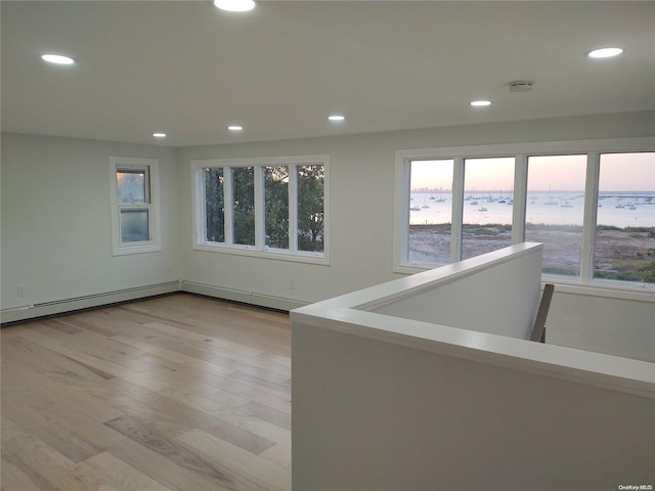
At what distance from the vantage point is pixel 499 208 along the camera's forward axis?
477 centimetres

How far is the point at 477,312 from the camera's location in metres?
3.00

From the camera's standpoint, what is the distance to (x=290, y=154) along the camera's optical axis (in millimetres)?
6074

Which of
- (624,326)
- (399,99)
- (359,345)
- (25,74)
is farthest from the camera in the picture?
(624,326)

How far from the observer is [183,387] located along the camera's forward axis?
3.80 meters

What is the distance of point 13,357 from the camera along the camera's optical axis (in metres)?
4.46

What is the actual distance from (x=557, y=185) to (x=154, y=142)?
5090 mm

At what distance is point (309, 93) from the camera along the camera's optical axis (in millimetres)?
3215

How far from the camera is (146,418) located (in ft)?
10.7

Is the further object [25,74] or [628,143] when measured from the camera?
[628,143]

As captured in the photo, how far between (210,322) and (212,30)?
14.1ft

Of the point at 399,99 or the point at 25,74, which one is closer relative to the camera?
the point at 25,74

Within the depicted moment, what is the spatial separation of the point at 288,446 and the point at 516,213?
10.3 ft

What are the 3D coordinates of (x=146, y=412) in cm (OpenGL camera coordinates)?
(-129, -119, -335)

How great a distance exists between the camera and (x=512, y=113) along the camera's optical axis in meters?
4.02

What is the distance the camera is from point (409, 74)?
2.68 meters

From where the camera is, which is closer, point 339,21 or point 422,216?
point 339,21

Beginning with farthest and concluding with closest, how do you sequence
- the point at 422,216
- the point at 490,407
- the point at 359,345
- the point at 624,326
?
the point at 422,216, the point at 624,326, the point at 359,345, the point at 490,407

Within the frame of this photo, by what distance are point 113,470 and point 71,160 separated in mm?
4520

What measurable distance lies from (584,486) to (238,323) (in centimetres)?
482

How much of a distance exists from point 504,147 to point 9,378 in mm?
4887

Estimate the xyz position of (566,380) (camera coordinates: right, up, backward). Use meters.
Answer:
(0.62, -0.35, -1.23)

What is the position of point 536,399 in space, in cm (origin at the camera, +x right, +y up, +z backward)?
(57, -42, -127)
